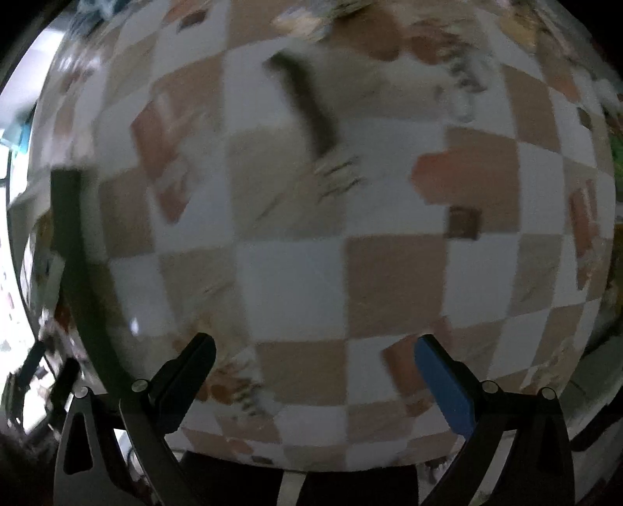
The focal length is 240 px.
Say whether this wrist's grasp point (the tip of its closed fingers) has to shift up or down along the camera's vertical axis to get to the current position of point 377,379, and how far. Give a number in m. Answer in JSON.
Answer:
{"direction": "down", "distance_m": 0.050}

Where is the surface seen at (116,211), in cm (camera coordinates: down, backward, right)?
(-4.2, -14.2, -15.4)

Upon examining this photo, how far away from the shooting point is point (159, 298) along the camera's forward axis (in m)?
0.159

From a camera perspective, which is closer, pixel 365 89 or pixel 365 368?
pixel 365 89

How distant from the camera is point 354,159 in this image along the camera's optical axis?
12.3 cm

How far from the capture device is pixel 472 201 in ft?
0.398

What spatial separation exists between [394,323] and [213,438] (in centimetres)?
24.2

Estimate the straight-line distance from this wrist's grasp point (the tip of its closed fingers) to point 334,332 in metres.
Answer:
0.030

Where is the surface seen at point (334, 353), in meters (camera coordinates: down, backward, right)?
(0.061, -0.157, 0.018)

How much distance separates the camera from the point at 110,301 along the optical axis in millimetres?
166

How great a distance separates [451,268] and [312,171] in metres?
0.105

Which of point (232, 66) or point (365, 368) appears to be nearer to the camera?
point (232, 66)

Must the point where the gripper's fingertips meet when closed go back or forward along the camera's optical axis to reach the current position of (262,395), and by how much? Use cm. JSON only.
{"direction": "forward", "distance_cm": 4.6}

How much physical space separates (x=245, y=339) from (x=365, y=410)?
116 millimetres

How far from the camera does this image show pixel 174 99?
115 mm

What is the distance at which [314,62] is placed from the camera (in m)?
0.105

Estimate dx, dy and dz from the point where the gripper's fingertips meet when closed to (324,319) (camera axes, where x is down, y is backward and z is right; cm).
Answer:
(-0.1, -2.2, 0.9)

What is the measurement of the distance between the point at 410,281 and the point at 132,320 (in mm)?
227

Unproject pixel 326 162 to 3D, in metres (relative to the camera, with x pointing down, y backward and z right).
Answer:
(-0.056, -0.124, 0.010)

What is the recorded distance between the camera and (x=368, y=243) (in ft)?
0.445

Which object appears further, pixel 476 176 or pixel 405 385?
pixel 405 385

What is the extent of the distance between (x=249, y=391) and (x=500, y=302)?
212 millimetres

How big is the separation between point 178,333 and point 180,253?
6.7cm

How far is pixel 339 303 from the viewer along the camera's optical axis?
0.147 metres

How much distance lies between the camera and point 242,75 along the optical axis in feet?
0.360
